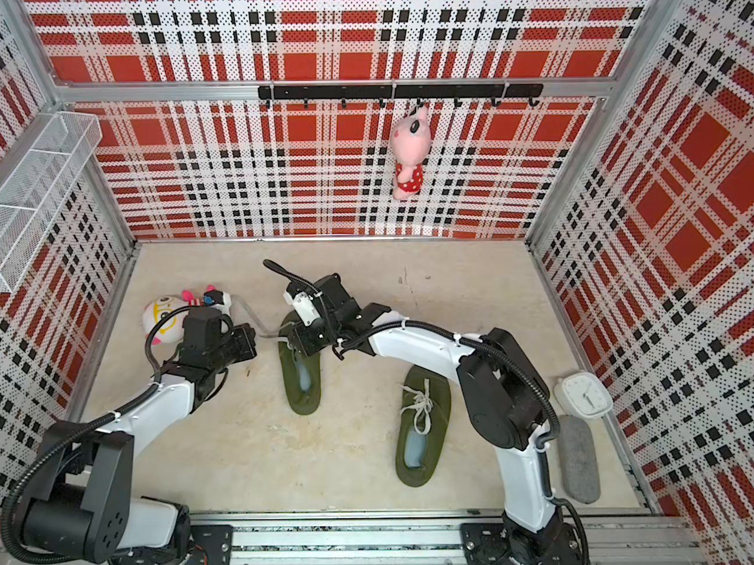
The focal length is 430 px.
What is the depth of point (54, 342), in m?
0.935
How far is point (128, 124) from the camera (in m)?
0.991
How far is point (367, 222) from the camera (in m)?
1.267
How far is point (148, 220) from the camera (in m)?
1.222
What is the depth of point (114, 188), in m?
1.135
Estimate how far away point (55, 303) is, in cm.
93.7
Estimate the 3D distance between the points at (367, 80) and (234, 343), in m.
0.618
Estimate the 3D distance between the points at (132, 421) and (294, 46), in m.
0.754
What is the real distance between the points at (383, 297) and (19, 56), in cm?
93.6
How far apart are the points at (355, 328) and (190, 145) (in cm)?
65.0
